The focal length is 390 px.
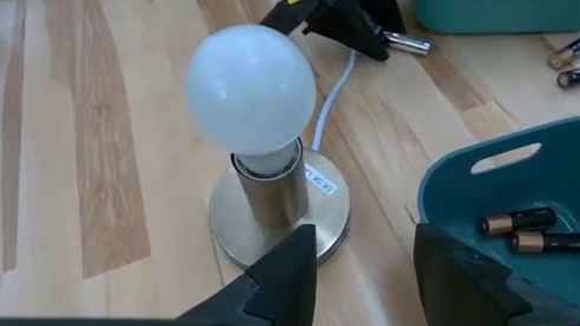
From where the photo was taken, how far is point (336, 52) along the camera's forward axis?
370 mm

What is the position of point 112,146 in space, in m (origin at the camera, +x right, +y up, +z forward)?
(-0.146, 0.013, 0.333)

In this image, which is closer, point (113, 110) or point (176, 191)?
point (176, 191)

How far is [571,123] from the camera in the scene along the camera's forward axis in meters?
0.21

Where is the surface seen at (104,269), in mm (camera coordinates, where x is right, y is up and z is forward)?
(-126, -73, 272)

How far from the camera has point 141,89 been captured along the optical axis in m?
0.37

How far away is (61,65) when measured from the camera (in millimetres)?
398

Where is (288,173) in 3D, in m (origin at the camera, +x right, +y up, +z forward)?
(0.000, -0.006, 0.211)

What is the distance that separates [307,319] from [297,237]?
0.063 ft

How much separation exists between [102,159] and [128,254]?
0.09 meters

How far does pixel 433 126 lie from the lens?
310 mm

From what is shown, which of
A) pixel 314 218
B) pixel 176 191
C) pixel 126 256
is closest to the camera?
pixel 314 218

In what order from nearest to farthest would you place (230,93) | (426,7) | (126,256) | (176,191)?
(230,93) < (126,256) < (176,191) < (426,7)

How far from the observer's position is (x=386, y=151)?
11.87 inches

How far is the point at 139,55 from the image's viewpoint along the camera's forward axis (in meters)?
0.40

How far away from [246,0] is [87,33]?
0.552 feet

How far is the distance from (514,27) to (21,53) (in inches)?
19.14

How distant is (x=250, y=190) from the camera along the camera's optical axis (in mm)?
214

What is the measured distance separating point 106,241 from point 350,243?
0.17 m

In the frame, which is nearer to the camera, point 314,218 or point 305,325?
point 305,325

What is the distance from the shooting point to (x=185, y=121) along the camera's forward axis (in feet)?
1.12

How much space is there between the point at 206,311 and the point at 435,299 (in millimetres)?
51

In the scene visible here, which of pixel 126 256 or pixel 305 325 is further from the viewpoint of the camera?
pixel 126 256
